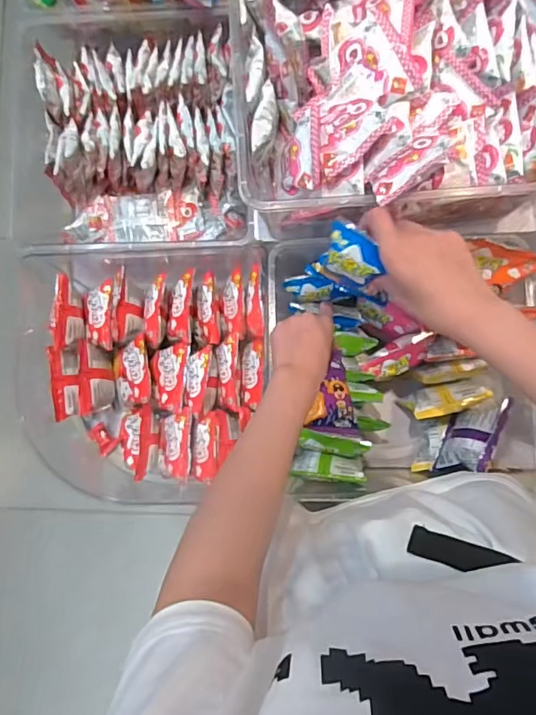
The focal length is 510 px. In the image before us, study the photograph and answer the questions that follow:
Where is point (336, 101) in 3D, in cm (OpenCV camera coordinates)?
(6.3, -23.5, 47.4)

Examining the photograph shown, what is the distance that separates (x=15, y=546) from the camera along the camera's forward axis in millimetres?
1676

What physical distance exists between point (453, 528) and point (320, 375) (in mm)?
205

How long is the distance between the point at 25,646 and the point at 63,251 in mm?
1592

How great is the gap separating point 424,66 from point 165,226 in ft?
1.227

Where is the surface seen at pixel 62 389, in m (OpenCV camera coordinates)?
(-0.270, 0.042, 0.668)

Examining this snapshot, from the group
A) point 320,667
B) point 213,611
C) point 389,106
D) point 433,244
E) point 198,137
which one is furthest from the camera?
point 198,137

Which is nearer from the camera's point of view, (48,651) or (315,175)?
(315,175)

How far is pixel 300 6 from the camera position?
526 millimetres

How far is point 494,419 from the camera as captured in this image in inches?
22.96

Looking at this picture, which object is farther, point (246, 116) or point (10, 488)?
point (10, 488)

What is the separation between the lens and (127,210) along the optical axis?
0.708m

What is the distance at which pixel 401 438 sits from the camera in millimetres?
714

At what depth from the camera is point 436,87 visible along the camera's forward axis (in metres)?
0.495

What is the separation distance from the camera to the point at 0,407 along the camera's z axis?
1653 mm

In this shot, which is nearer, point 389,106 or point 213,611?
point 213,611

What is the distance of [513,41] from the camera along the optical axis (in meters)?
0.463

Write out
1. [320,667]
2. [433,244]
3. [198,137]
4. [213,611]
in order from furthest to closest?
[198,137] > [433,244] > [213,611] > [320,667]

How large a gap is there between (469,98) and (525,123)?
5.6 centimetres

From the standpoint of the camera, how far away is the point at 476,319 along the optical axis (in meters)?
0.409

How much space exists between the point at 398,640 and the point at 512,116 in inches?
17.70

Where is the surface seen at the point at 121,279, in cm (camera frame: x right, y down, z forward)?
(-19.3, -10.2, 67.4)

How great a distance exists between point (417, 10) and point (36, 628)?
194.7 centimetres
